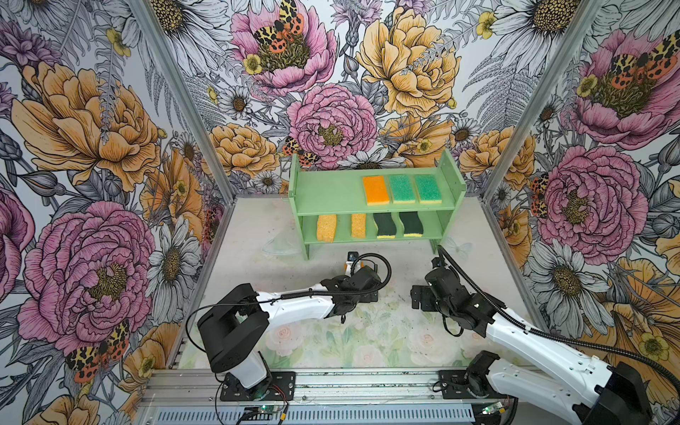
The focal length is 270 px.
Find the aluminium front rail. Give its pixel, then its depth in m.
(331, 385), 0.765 m
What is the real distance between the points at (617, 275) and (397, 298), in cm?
57.9
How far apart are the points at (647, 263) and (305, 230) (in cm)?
89.8
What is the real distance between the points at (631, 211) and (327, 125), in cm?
91.8
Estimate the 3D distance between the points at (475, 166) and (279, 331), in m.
1.027
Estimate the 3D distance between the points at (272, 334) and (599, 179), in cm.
103.6
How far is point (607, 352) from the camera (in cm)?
43.5
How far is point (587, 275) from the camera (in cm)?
76.2
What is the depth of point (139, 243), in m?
0.732
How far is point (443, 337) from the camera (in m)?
0.843
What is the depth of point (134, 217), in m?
0.716
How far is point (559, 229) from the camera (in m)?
0.863
